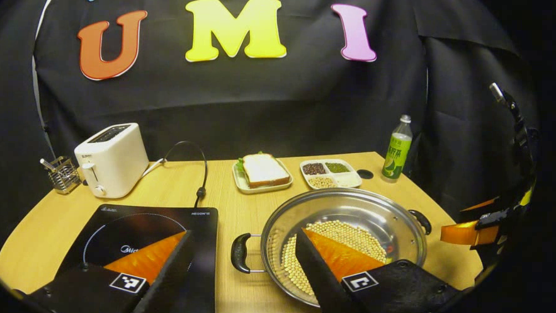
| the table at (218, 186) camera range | 49 centimetres |
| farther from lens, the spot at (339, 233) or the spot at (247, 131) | The spot at (247, 131) |
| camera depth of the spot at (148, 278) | 7 centimetres |
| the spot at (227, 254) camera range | 30 centimetres |
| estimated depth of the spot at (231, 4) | 47 centimetres |
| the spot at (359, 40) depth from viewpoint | 60 centimetres |
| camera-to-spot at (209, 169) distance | 57 centimetres |
